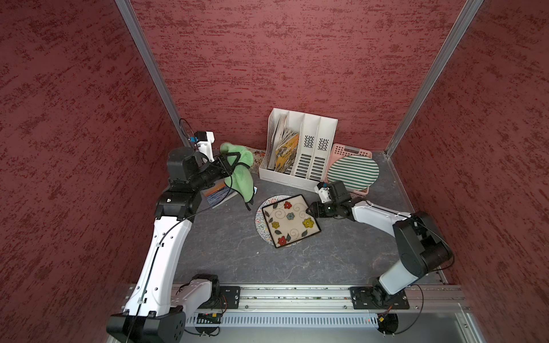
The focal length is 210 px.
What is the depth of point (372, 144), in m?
1.235
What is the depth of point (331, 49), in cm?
83.0
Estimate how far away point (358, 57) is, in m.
0.856
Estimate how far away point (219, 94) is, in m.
0.984
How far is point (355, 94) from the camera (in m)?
0.988
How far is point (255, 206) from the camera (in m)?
1.002
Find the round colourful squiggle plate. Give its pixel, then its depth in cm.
(262, 226), 92.5 cm
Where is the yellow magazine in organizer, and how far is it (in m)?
(284, 154), 1.011 m
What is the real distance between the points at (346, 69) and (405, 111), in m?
0.412
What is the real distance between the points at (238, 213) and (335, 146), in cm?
64.0
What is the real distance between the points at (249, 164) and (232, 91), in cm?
47.8
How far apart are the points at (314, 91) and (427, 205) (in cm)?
74.3
